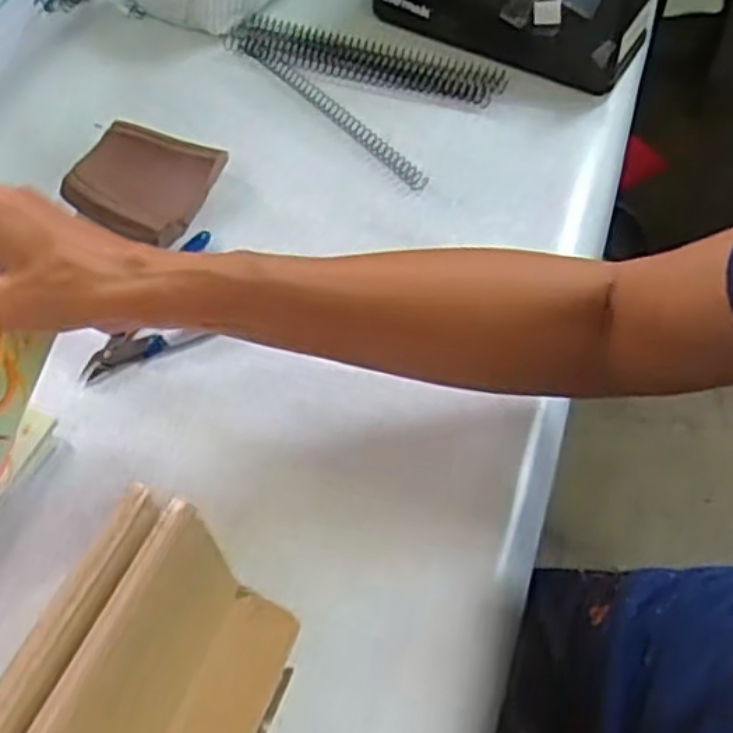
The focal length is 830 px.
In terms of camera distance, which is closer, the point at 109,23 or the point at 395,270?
the point at 395,270

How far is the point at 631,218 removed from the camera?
1.527m

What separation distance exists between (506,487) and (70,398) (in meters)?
0.252

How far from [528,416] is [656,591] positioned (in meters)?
0.190

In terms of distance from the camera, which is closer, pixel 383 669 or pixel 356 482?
pixel 383 669

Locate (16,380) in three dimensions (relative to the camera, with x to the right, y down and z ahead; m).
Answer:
(-0.173, 0.006, 0.405)

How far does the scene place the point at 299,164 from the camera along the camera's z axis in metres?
0.578

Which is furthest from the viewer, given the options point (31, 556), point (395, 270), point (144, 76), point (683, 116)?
point (683, 116)

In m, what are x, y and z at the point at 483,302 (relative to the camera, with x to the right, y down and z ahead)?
(0.054, -0.031, 0.389)

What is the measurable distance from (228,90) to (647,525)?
42.01 inches

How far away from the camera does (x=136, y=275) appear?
0.358 meters

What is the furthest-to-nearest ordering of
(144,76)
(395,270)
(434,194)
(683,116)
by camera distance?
(683,116)
(144,76)
(434,194)
(395,270)

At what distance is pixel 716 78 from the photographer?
1.405 meters

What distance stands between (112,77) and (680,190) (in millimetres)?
1194

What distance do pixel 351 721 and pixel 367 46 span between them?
0.473 m

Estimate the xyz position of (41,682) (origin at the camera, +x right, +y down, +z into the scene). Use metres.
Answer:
(-0.115, 0.109, 0.302)

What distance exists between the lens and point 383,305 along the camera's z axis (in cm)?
38.4

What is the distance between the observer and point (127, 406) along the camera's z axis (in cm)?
48.4

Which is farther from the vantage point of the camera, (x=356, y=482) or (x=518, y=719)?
(x=518, y=719)

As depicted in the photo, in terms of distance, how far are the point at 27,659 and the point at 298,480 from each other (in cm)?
17.9

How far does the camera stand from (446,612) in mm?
418

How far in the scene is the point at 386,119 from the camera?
0.593 metres

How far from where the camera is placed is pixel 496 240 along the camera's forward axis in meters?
0.550
